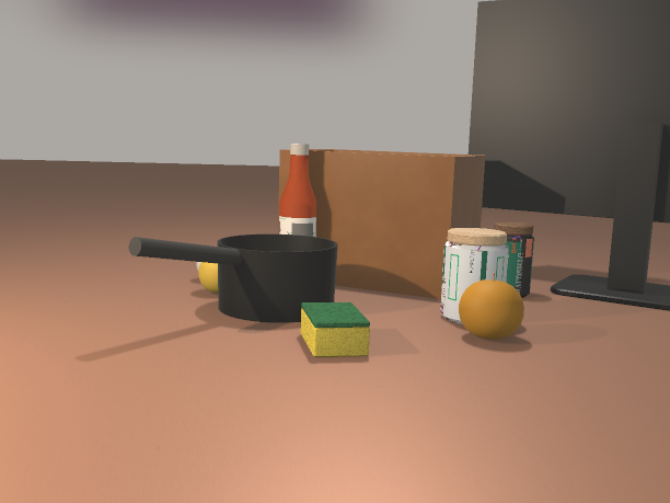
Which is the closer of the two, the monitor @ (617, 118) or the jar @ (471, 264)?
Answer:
jar
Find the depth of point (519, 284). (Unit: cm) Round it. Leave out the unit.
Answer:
115
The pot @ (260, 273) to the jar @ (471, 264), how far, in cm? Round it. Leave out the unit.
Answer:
28
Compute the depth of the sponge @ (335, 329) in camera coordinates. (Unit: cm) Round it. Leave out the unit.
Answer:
81
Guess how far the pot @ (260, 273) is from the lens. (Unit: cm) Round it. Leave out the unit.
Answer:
94
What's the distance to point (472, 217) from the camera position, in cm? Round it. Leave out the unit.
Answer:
123
